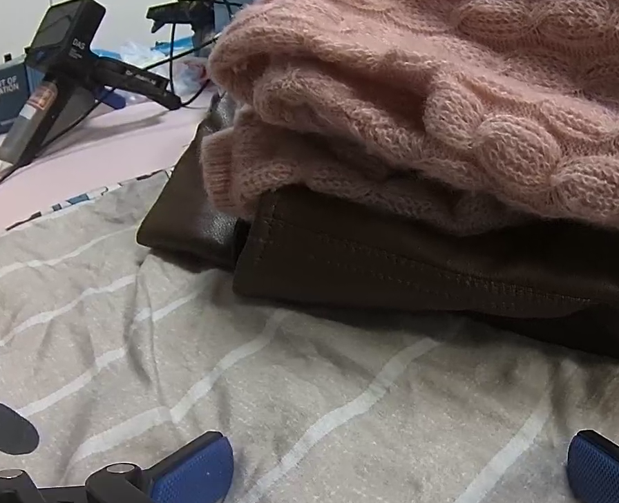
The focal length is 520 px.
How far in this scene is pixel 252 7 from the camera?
172 mm

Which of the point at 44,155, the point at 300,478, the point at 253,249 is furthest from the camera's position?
the point at 44,155

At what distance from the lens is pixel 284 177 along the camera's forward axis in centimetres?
17.8

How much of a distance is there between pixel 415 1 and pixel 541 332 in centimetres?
13.5

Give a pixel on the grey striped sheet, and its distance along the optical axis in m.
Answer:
(331, 390), 0.159 m

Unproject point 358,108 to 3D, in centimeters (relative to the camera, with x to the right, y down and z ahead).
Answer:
(1.4, -4.4, 15.4)

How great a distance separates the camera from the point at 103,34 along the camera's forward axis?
69.99 inches

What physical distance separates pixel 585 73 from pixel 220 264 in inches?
6.44

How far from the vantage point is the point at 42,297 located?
0.217 metres

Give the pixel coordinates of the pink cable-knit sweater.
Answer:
(511, 79)

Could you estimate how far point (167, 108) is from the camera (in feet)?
1.880

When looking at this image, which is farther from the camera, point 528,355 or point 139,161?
point 139,161

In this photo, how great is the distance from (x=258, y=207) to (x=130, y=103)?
0.520 m

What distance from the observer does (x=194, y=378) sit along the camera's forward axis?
0.170m

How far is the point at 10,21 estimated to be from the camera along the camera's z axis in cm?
150.3

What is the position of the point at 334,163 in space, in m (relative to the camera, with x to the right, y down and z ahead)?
(0.008, -0.030, 0.175)

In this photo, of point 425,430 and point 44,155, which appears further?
point 44,155

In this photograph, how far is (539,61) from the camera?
157mm

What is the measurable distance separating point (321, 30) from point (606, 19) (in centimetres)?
9.4

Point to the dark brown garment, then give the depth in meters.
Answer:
(470,279), 0.158 meters
